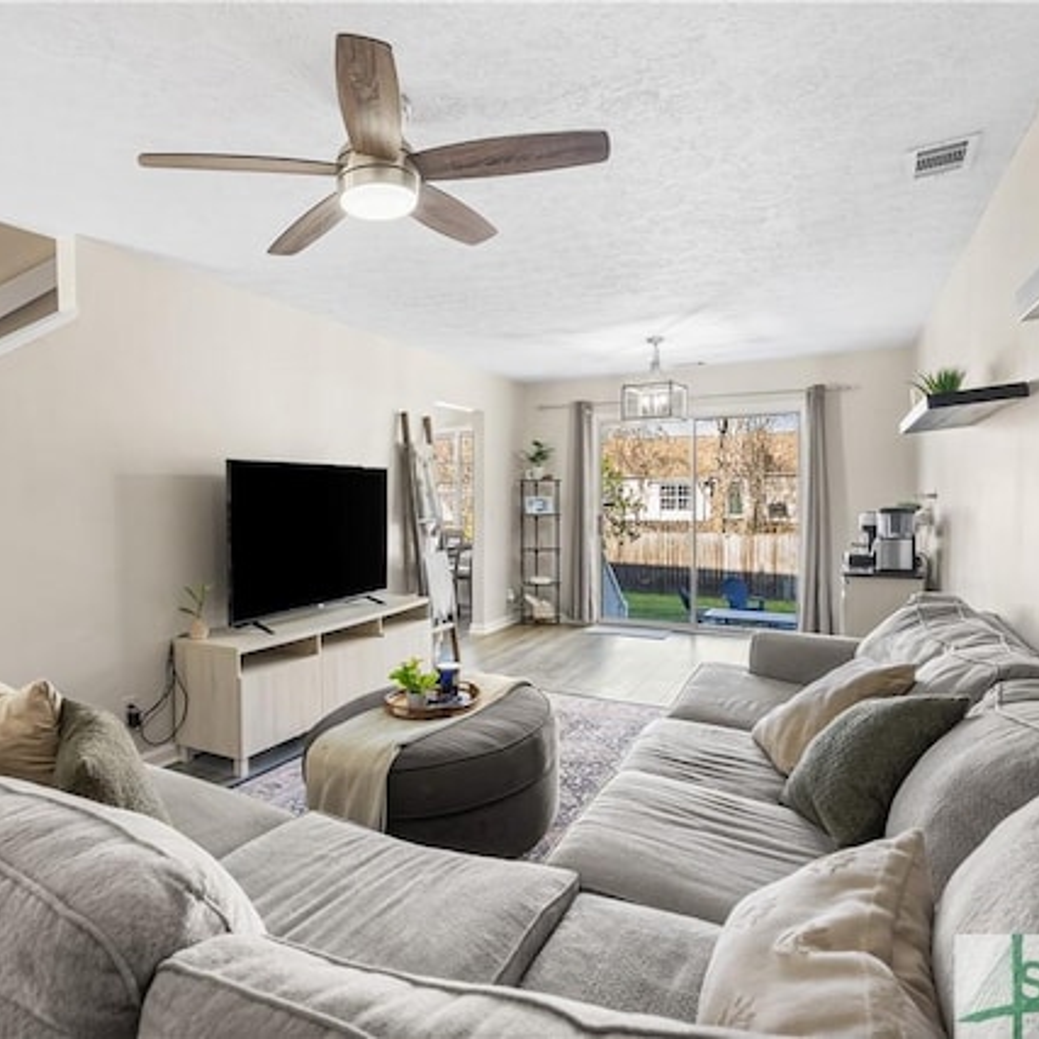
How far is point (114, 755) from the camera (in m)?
1.486
